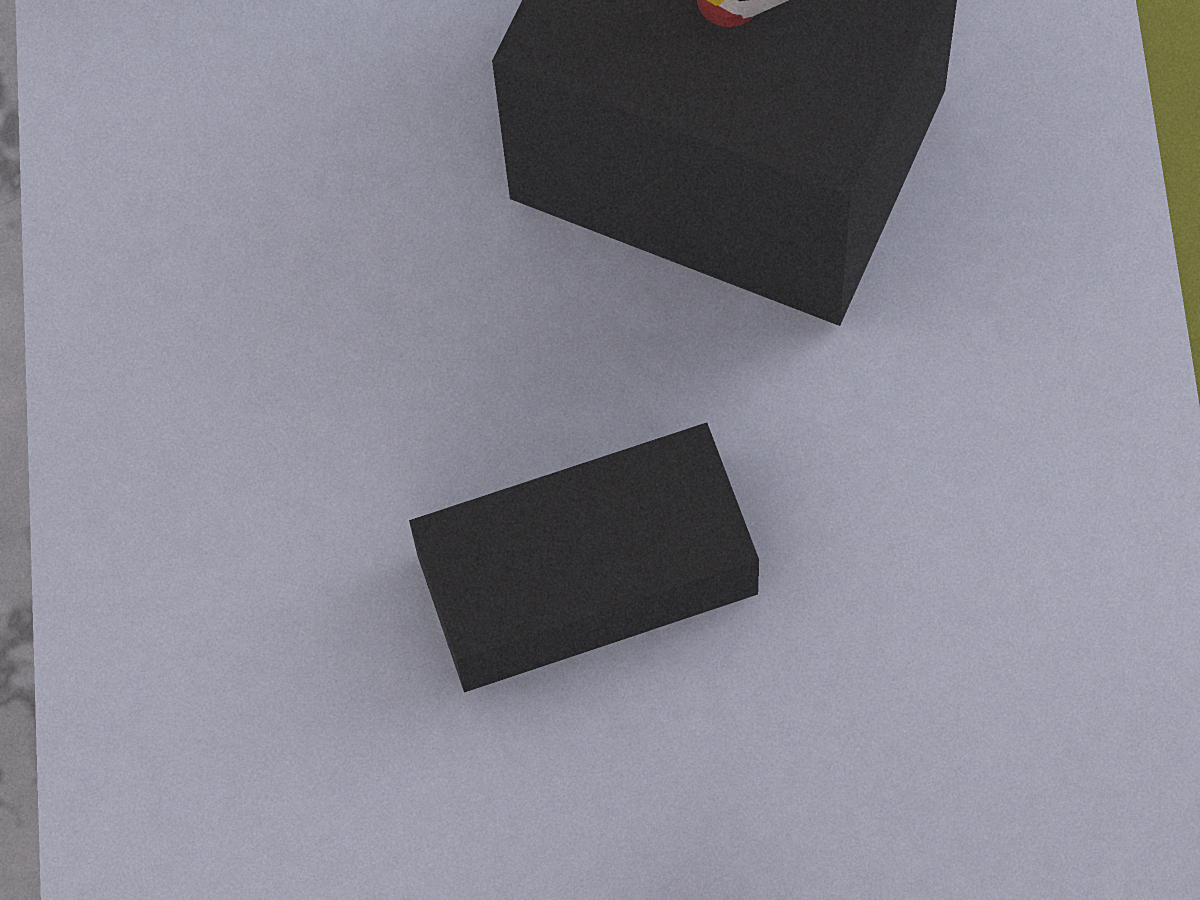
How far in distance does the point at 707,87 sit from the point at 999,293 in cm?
11.3

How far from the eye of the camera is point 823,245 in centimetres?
87.2

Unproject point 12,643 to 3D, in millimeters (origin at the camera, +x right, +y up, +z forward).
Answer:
(-272, -90, 1644)

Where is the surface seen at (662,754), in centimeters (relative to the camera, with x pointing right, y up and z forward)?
(1.5, -7.5, 87.6)

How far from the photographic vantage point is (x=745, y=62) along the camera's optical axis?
0.851 meters

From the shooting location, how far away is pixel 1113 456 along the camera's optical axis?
0.900 meters

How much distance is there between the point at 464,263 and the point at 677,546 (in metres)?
0.107

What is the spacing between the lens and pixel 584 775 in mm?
874

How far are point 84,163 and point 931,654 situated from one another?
0.849 ft

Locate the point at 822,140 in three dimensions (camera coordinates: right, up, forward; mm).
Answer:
(53, 74, 843)

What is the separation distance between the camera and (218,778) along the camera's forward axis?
2.877 feet

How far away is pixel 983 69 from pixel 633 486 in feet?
0.522

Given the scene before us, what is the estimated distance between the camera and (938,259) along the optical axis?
3.022 ft

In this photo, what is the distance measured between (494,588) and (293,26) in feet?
0.591

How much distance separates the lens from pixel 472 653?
859 mm

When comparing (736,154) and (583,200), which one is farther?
(583,200)

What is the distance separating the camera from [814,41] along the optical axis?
853mm

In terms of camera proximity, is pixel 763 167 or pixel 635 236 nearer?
pixel 763 167

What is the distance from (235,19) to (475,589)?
0.186 metres

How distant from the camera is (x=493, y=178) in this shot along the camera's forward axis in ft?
3.063
